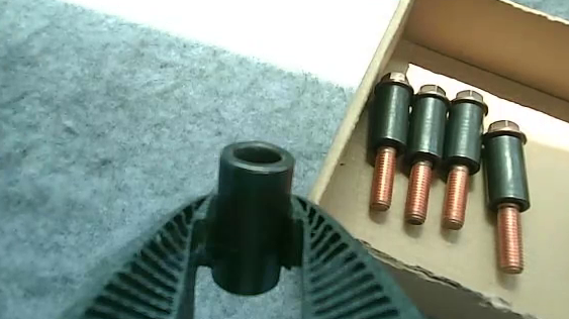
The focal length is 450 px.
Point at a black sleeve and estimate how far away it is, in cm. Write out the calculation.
Position in the image: (255, 181)
Opposite edges: (244, 295), (259, 141)
Size in the image = sqrt((259 - 244)^2 + (295 - 141)^2) = 155 px
Actual size ≈ 3.9 cm
Depth = focal length * actual size / size in the image = 450 * 3.9 / 155 = 11.3 cm
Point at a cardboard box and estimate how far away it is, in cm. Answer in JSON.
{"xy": [464, 29], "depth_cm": 25.6}
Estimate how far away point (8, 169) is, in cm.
21.4
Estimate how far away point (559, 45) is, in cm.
24.1
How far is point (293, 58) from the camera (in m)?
0.27
